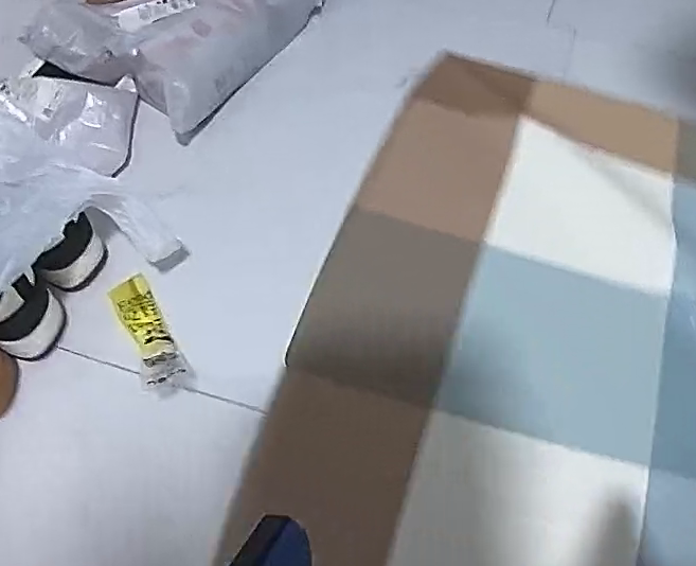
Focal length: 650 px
Ranking the spot at pixel (589, 121) and the spot at pixel (610, 297) by depth, the farther comes out as the spot at pixel (589, 121).
The depth offset of the spot at pixel (575, 80) relative to the spot at pixel (469, 514) is 75.6 cm.
A straight line from the spot at pixel (589, 121) to the spot at pixel (399, 556) would be 18.3 cm long.
Between the spot at pixel (399, 556) and the spot at pixel (448, 39), the nearer to the camera turns out to be the spot at pixel (399, 556).
The spot at pixel (406, 430) sits 17.3 cm from the camera.
The Euclidean distance from the spot at pixel (610, 297) to the spot at pixel (406, 430) measures 7.9 cm.
